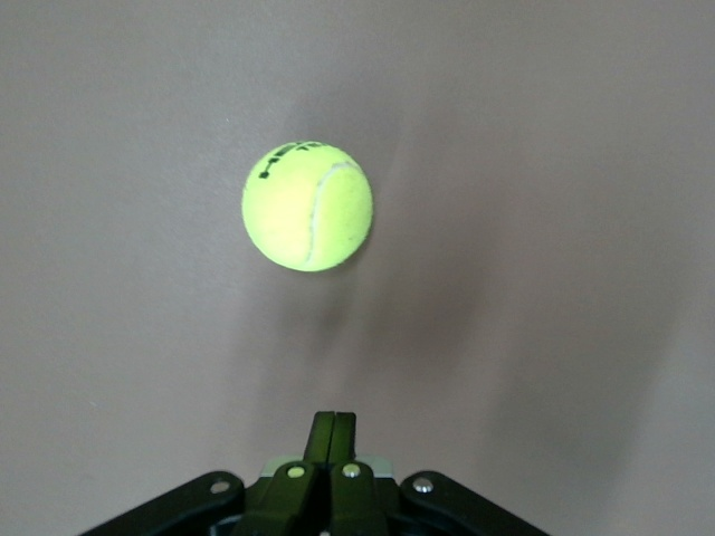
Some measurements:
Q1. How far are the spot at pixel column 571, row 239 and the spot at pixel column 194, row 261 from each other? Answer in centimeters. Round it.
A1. 23 centimeters

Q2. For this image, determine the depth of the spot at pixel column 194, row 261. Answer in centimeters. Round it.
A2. 25 centimeters

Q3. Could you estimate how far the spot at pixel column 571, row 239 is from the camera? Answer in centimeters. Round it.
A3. 27 centimeters

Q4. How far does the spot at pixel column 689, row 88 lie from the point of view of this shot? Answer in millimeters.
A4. 270 millimeters

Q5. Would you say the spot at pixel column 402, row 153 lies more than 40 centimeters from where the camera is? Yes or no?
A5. No

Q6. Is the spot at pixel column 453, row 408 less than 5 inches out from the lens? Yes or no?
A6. No

